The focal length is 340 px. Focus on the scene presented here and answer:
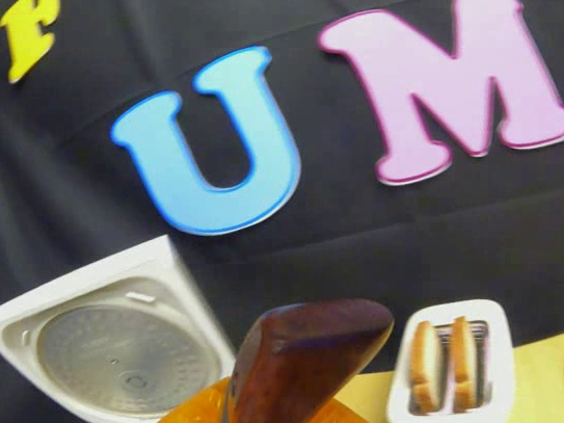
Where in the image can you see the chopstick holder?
(453,378)

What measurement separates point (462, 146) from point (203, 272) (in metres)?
0.511

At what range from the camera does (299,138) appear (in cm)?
50.6

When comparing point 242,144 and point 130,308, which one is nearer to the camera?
point 130,308

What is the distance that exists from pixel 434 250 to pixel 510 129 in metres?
0.260

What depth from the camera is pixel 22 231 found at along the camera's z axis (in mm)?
636

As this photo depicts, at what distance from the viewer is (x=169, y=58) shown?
1.668 ft

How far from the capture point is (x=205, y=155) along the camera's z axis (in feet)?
1.777

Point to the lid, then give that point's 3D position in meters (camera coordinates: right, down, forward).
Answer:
(109, 358), at (-0.169, 0.164, 0.269)

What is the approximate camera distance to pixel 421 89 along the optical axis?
0.445m

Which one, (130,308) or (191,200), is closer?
(130,308)

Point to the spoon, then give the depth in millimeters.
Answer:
[307, 358], 60 millimeters

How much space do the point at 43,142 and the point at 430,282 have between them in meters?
0.849

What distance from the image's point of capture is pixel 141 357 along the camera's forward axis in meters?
0.276

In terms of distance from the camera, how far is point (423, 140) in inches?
18.33

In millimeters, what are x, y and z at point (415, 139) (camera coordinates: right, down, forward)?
(203, -124, 468)

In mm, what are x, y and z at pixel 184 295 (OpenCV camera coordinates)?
(-78, 76, 251)

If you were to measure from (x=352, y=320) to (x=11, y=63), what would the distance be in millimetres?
903

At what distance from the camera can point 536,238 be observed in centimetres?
44.8

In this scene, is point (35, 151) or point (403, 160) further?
point (35, 151)
